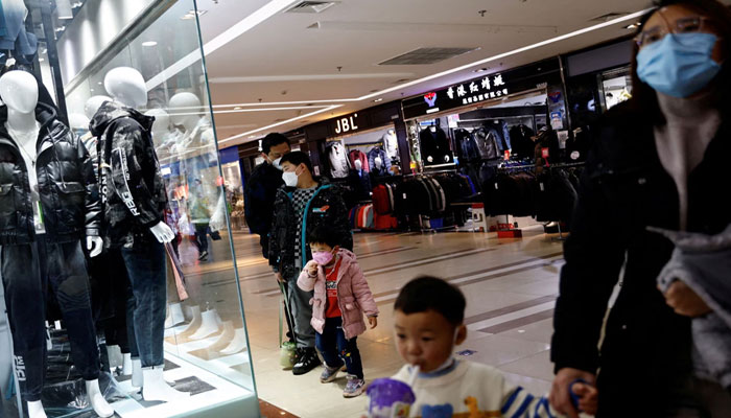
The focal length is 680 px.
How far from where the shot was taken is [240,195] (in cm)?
2131

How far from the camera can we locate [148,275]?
3348 mm

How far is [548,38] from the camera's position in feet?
30.2

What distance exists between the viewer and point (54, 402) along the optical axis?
3.12 meters

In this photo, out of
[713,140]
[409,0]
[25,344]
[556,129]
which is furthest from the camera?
[556,129]

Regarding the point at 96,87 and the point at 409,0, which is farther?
the point at 409,0

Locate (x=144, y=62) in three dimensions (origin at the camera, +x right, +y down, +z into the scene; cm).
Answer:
(-109, -73, 339)

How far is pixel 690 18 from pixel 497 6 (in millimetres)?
6235

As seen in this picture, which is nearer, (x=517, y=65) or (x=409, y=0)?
(x=409, y=0)

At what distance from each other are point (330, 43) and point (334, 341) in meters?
4.76

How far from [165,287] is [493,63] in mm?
8443

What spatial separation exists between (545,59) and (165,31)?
8.60 metres

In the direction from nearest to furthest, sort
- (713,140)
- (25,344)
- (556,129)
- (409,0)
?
(713,140)
(25,344)
(409,0)
(556,129)

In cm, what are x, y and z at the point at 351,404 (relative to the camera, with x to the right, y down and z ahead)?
(-7, 101, 352)

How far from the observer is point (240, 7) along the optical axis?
602 cm

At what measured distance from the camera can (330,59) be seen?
891 cm

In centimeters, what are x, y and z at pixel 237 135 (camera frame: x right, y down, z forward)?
(-345, -198, 1842)

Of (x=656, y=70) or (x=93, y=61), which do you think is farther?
(x=93, y=61)

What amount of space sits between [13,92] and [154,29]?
28.9 inches

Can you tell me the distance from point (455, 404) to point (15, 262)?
2.42 m

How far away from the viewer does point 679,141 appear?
118 centimetres

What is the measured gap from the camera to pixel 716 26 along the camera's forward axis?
117 cm

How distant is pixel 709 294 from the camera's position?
1.10 metres
